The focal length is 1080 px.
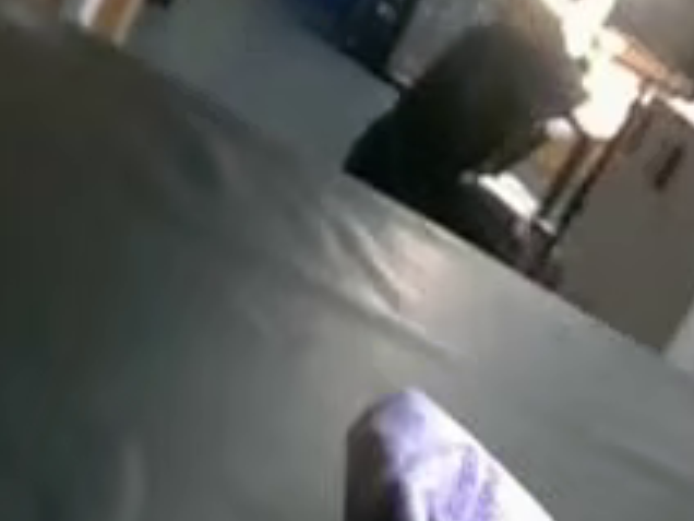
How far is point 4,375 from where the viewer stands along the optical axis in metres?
0.281

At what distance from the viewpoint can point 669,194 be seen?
1.628m

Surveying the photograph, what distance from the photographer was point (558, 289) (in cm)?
194.3

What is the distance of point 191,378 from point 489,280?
0.927ft

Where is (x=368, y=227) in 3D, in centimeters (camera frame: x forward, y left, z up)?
(54.8, -1.1, 1.6)

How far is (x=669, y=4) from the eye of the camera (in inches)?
90.16

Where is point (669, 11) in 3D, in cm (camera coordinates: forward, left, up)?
(228.8, -68.4, 52.4)

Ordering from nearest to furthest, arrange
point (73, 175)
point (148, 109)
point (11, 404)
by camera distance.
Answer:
point (11, 404) < point (73, 175) < point (148, 109)

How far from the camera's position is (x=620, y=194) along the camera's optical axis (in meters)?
1.864

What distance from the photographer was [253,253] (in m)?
0.440

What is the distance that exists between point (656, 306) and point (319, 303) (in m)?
1.122

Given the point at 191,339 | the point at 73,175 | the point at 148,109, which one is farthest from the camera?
the point at 148,109

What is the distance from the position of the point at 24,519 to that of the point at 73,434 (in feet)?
0.128

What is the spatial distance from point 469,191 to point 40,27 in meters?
2.255

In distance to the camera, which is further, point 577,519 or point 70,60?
point 70,60

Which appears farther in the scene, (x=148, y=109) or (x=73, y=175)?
(x=148, y=109)

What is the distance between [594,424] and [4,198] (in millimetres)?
261

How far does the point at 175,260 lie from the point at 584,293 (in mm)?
1465

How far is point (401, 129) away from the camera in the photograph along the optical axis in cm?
282.3

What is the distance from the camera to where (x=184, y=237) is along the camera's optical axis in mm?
420

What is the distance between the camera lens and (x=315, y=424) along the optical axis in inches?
13.42

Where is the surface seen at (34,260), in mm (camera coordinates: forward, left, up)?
(343, 98, 0)

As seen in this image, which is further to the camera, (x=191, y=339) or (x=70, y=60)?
(x=70, y=60)
